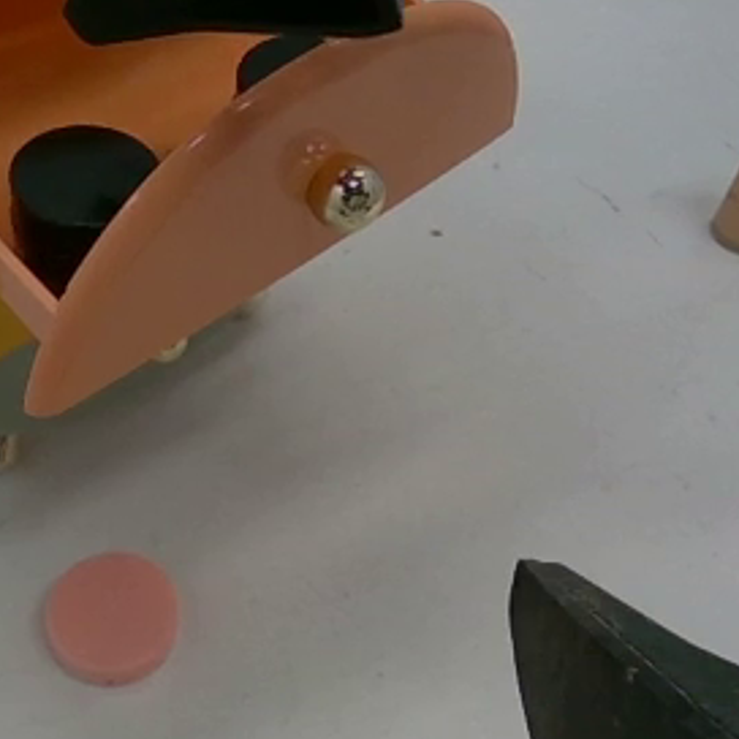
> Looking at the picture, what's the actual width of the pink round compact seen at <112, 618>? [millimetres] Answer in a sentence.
The real width of the pink round compact seen at <112, 618> is roughly 56mm.
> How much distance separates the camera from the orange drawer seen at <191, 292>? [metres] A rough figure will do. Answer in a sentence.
From where the picture was taken, the orange drawer seen at <191, 292> is about 0.32m away.
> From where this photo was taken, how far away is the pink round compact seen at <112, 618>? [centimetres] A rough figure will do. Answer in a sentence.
The distance from the camera to the pink round compact seen at <112, 618> is 44cm.
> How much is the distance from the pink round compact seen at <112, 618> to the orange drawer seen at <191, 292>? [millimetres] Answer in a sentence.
The pink round compact seen at <112, 618> and the orange drawer seen at <191, 292> sit about 173mm from each other.
